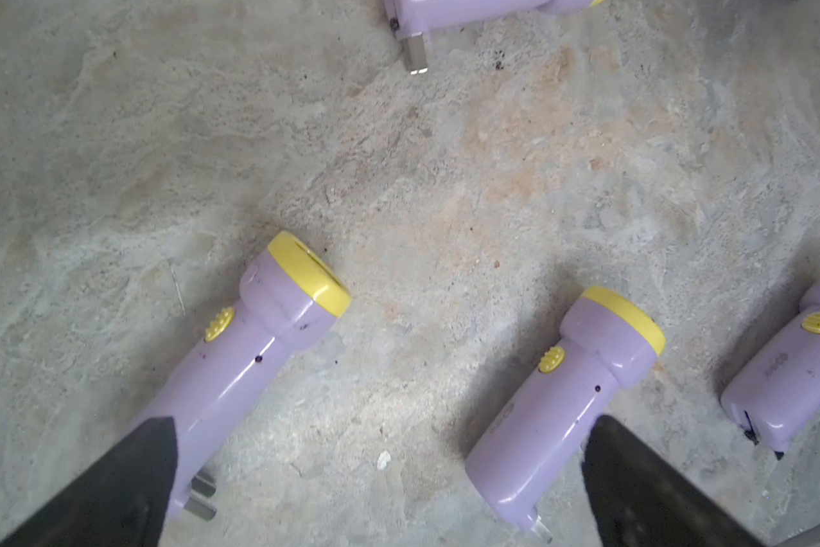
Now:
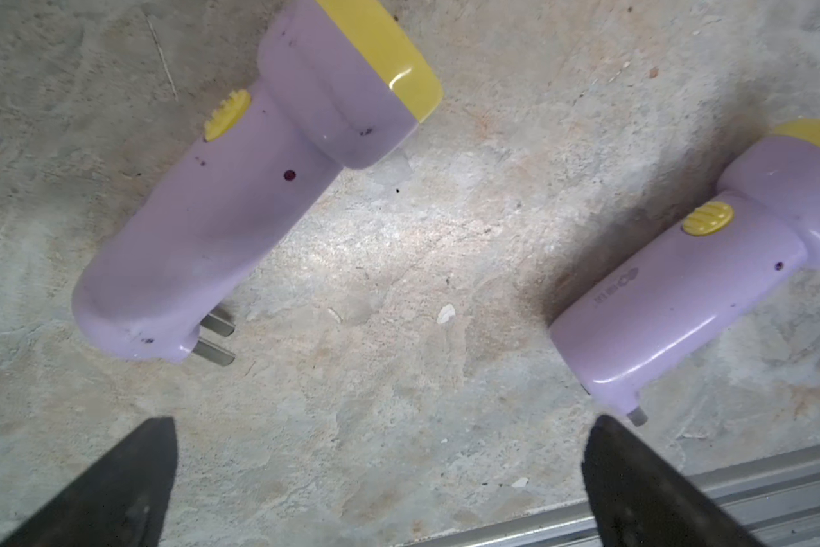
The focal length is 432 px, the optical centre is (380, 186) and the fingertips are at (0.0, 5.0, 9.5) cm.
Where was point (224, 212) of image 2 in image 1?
[215, 390]
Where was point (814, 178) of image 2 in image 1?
[601, 325]
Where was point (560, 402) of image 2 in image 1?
[493, 537]
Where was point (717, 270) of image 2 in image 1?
[561, 396]
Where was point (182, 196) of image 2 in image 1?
[187, 382]
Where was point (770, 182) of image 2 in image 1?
[579, 330]
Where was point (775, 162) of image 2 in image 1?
[580, 316]
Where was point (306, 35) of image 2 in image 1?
[266, 275]
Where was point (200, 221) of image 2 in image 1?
[199, 398]
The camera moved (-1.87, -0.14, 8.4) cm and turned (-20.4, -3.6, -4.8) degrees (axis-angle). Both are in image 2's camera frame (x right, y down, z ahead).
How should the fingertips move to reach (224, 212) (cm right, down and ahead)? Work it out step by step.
In image 1: (215, 390)
Lens distortion: small
Corrected for the turn = (215, 390) rotated by (20.4, 3.6, 4.8) degrees = (250, 209)
Parallax in x = 250 - 224 = 26 px
Pixels from centre = 250 - 380 = -130 px
Depth = (focal length × move right - pixels from centre × move ahead) / parallax = (432 × (-1.87) - (-130) × 8.4) / 26 = (-807.84 - (-1092)) / 26 = 284.16 / 26 = 10.9 cm
Right of the camera = (x - centre x) × depth / focal length = (224 - 380) × 10.9 / 432 = -3.9 cm
Down from the camera = (y - centre y) × depth / focal length = (212 - 186) × 10.9 / 432 = 0.7 cm
Offset = (right, down, depth) - fingertips = (-3.9, 0.7, 10.9) - (0.0, 5.0, 9.5) = (-3.9, -4.3, 1.4) cm
Is that point where the fingertips would close? no
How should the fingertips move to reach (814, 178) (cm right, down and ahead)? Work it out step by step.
In image 1: (601, 325)
Lens distortion: small
Corrected for the turn = (601, 325) rotated by (20.4, 3.6, 4.8) degrees = (617, 187)
Parallax in x = 617 - 814 = -197 px
Pixels from centre = 617 - 380 = 237 px
Depth = (focal length × move right - pixels from centre × move ahead) / parallax = (432 × (-1.87) - 237 × 8.4) / (-197) = (-807.84 - 1990.8) / (-197) = -2798.64 / (-197) = 14.2 cm
Right of the camera = (x - centre x) × depth / focal length = (814 - 380) × 14.2 / 432 = 14.3 cm
Down from the camera = (y - centre y) × depth / focal length = (178 - 186) × 14.2 / 432 = -0.3 cm
Offset = (right, down, depth) - fingertips = (14.3, -0.3, 14.2) - (0.0, 5.0, 9.5) = (14.3, -5.3, 4.7) cm
Is that point where the fingertips would close? no
